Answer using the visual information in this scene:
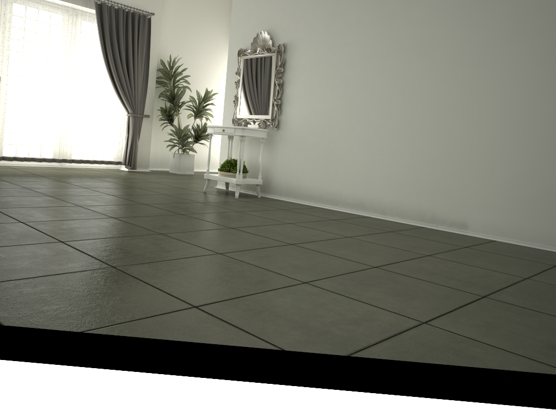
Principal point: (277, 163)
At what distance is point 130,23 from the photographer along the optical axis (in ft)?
25.1

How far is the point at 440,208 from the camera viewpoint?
168 inches

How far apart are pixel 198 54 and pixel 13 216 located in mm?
6615

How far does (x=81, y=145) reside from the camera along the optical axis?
7.40 m

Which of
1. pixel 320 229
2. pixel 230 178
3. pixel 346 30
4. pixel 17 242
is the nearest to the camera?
pixel 17 242

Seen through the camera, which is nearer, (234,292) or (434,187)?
(234,292)

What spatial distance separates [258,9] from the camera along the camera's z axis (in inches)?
237

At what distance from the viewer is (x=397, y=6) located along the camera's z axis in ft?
15.3

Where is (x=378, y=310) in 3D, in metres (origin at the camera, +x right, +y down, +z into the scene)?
(0.39, 0.58, 1.88)

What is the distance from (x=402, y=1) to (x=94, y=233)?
350 cm

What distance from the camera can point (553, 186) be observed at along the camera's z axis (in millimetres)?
3658

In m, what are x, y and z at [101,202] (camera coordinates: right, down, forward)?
(-1.53, 0.34, 4.17)

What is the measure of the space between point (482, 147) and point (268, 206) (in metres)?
2.10

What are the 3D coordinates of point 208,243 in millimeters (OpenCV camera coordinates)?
(-415, 477, 2849)

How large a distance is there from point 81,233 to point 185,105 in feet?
20.3

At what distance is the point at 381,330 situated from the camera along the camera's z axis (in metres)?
1.67

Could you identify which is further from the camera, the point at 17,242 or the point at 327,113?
the point at 327,113

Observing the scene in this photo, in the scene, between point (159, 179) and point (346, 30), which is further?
point (159, 179)

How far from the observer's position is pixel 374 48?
481 centimetres

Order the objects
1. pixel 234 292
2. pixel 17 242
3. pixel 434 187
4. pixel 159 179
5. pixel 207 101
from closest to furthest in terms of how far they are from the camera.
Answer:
pixel 234 292
pixel 17 242
pixel 434 187
pixel 159 179
pixel 207 101

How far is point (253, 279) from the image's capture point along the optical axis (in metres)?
2.17

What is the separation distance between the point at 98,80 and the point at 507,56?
19.6 feet

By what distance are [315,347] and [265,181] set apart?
4.36 meters
